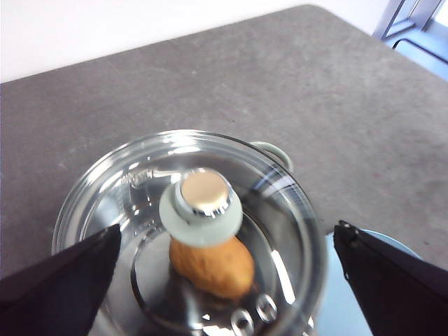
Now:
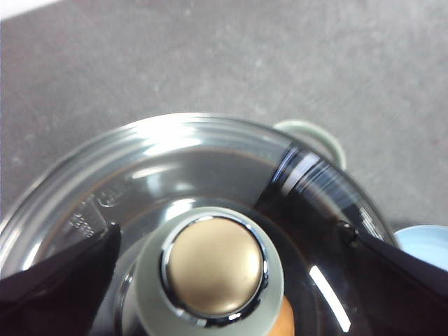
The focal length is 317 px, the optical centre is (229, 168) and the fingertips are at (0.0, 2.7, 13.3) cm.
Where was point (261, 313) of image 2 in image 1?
[227, 221]
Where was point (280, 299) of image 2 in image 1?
[238, 219]
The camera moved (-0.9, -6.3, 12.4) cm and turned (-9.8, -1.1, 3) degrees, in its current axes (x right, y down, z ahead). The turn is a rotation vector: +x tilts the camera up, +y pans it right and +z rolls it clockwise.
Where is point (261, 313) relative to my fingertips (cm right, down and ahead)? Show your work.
In image 1: (227, 221)
Lens distortion: small
With the camera's turn undone = (227, 221) rotated by (9.8, 1.1, -3) degrees = (234, 166)
Parallax in y = 166 - 313 = -147 px
Pixels from centre = 166 - 168 = -2 px
Depth = (focal length × move down - pixels from centre × move ahead) / parallax = (317 × (-6.3) - (-2) × 12.4) / (-147) = (-1997.1 - (-24.8)) / (-147) = -1972.3 / (-147) = 13.4 cm
Right of the camera = (x - centre x) × depth / focal length = (261 - 229) × 13.4 / 317 = 1.4 cm
Down from the camera = (y - centre y) × depth / focal length = (313 - 168) × 13.4 / 317 = 6.1 cm
Offset = (right, down, depth) - fingertips = (1.4, 6.1, 13.4) - (0.0, 2.7, 13.3) = (1.4, 3.4, 0.1) cm
Between the fingers? no
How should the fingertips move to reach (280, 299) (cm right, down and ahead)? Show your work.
In image 1: (238, 219)
Lens distortion: small
With the camera's turn undone = (238, 219) rotated by (9.8, 1.1, -3) degrees = (245, 164)
Parallax in y = 164 - 299 = -135 px
Pixels from centre = 164 - 168 = -4 px
Depth = (focal length × move down - pixels from centre × move ahead) / parallax = (317 × (-6.3) - (-4) × 12.4) / (-135) = (-1997.1 - (-49.6)) / (-135) = -1947.5 / (-135) = 14.4 cm
Right of the camera = (x - centre x) × depth / focal length = (280 - 229) × 14.4 / 317 = 2.3 cm
Down from the camera = (y - centre y) × depth / focal length = (299 - 168) × 14.4 / 317 = 6.0 cm
Offset = (right, down, depth) - fingertips = (2.3, 6.0, 14.4) - (0.0, 2.7, 13.3) = (2.3, 3.3, 1.1) cm
Between the fingers? no
